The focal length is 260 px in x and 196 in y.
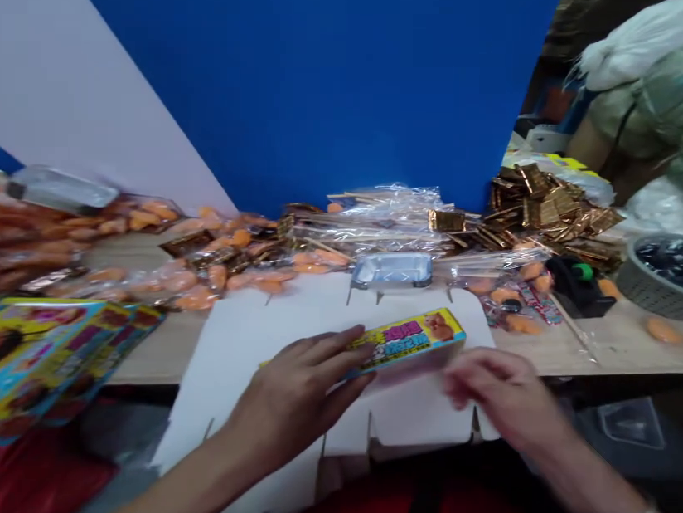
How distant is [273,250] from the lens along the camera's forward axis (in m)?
0.599

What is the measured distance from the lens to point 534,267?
0.418m

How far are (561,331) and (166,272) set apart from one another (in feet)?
2.383

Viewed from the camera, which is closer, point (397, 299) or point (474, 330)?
point (474, 330)

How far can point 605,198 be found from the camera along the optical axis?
0.579 metres

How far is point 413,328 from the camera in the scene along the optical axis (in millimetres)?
263

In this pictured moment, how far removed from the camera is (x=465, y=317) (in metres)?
0.394

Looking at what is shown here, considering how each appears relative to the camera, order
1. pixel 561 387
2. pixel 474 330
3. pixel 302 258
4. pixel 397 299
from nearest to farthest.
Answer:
pixel 474 330, pixel 397 299, pixel 302 258, pixel 561 387

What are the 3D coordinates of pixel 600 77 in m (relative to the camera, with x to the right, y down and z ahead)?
(0.975, -0.925, 0.779)

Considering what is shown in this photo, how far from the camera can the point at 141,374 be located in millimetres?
489

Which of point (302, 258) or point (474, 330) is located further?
point (302, 258)

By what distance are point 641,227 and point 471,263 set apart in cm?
48.8

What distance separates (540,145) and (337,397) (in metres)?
1.880

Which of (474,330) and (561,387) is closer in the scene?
(474,330)

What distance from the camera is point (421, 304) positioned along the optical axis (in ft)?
1.420

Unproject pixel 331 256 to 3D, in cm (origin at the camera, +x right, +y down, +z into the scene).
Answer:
(-1.6, 0.1, 53.6)

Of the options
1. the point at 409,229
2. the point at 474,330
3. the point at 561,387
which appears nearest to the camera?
the point at 474,330

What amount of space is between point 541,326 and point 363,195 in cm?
50.5

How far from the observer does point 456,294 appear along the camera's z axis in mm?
433

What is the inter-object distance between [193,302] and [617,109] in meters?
1.527

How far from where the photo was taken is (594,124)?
35.92 inches

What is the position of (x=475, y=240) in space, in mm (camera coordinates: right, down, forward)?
(280, -44, 500)

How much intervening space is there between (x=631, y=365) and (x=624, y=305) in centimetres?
15.5
